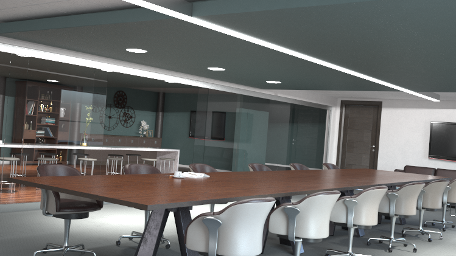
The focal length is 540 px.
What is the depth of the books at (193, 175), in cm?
505.1
